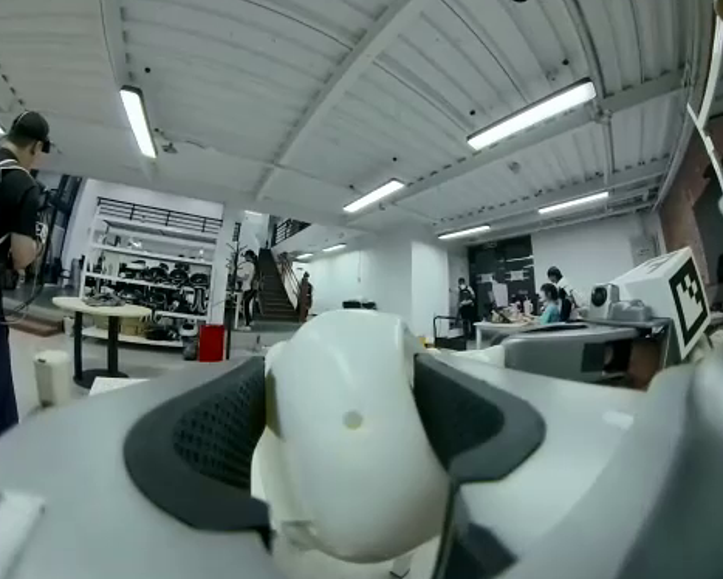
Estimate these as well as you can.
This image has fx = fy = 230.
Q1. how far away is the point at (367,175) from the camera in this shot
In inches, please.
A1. 130.8 in

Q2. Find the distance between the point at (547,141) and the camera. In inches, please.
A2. 77.7 in

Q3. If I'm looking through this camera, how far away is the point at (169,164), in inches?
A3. 100.7 in

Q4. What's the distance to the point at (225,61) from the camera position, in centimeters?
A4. 115.6 cm

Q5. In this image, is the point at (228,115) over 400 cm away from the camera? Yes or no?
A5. no

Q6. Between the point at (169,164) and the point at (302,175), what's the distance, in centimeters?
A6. 215.5 cm

